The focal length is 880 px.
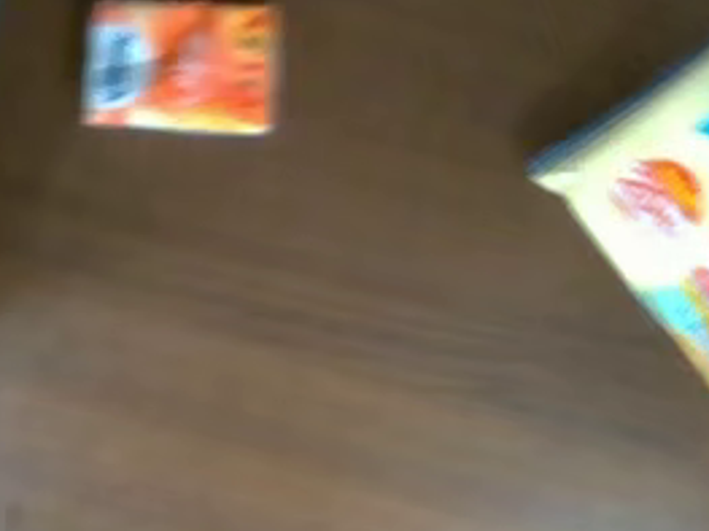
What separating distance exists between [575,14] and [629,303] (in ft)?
0.434

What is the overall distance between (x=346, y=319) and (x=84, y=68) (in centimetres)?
16.0

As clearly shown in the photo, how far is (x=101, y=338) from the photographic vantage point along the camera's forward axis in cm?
39.3

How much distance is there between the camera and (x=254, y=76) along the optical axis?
0.357 metres

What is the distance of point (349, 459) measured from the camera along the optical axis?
40.2cm

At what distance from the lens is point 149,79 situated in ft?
1.162

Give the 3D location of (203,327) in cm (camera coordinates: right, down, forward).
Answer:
(-6.7, 2.7, 39.4)

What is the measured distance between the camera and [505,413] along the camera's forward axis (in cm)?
40.2

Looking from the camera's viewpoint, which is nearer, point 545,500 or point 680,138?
point 680,138

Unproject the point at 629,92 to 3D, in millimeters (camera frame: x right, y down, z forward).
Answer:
(123, -78, 388)

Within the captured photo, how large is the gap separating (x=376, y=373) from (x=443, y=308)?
42mm

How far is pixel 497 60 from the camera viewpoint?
1.264ft

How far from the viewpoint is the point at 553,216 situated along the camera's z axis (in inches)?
15.48

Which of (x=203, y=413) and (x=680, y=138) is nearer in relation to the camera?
(x=680, y=138)

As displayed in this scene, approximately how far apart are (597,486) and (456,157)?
0.534 ft

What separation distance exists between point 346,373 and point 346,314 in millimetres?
27

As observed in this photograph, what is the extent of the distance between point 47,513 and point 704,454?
0.981ft

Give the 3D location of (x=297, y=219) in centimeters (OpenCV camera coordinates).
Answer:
(-2.5, -2.1, 39.0)

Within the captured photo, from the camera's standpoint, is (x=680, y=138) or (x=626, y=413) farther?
(x=626, y=413)

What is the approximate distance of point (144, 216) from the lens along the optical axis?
0.388 metres

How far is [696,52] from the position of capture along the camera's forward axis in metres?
0.387
